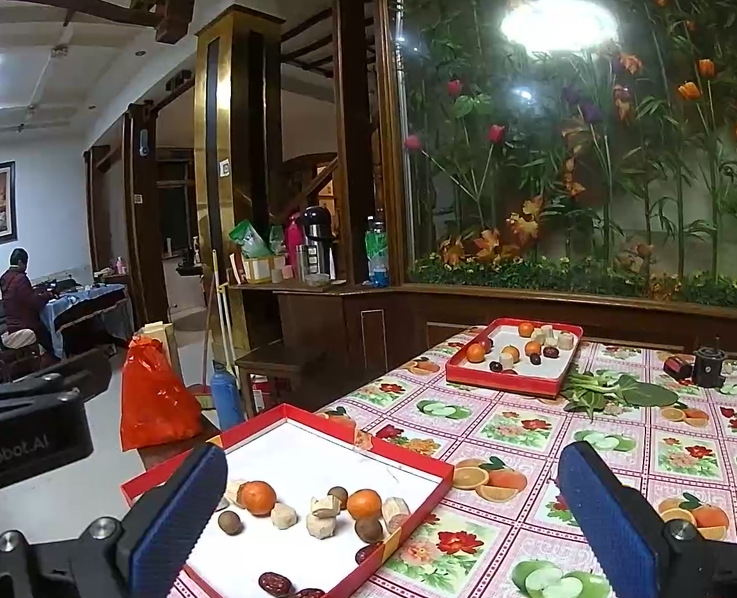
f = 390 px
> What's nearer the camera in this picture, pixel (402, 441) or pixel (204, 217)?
Pretty sure it's pixel (402, 441).
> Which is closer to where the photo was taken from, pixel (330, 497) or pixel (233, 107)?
That would be pixel (330, 497).
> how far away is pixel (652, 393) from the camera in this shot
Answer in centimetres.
51 cm, roughly.
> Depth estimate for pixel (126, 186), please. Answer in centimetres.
Its depth is about 326 cm.
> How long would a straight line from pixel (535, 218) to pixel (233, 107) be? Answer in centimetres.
It's about 181 cm.
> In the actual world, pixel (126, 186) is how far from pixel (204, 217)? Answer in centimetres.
roughly 173 cm
